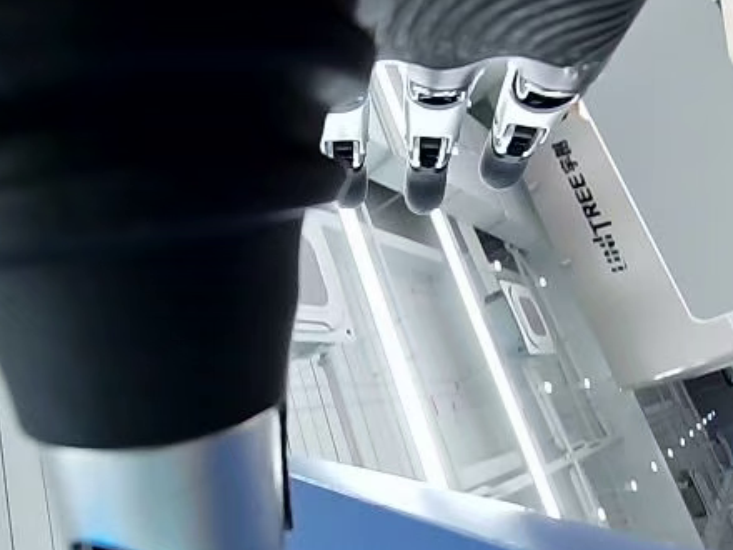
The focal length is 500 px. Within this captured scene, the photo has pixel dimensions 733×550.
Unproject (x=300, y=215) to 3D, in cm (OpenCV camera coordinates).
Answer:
(-0.9, -0.8, 7.0)

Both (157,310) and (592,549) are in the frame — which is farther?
(592,549)

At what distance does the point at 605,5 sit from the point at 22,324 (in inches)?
4.08

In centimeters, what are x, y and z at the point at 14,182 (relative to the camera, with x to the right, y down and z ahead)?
(-3.7, -1.0, 5.1)

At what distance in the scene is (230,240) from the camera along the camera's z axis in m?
0.062

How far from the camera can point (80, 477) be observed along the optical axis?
0.064m

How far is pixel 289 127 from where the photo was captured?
64 millimetres

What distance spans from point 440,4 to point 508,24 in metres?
0.014

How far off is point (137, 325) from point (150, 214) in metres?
0.013

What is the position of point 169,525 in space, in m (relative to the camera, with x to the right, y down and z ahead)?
(-0.027, 0.035, 0.065)

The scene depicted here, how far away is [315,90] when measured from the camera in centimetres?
6.5

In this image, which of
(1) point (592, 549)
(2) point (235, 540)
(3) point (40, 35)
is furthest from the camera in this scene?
(1) point (592, 549)

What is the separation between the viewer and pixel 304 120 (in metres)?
0.066

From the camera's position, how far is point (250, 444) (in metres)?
0.069

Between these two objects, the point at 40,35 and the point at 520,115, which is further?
the point at 520,115

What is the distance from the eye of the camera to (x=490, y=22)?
0.092m

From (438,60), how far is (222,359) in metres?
0.068

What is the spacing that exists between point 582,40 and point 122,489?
0.109m

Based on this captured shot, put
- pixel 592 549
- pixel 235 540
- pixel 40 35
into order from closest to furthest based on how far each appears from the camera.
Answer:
pixel 40 35 < pixel 235 540 < pixel 592 549

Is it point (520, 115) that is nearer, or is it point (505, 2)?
point (505, 2)

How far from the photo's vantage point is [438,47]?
0.095 metres

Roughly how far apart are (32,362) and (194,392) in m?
0.020

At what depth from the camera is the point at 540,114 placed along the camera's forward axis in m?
0.136
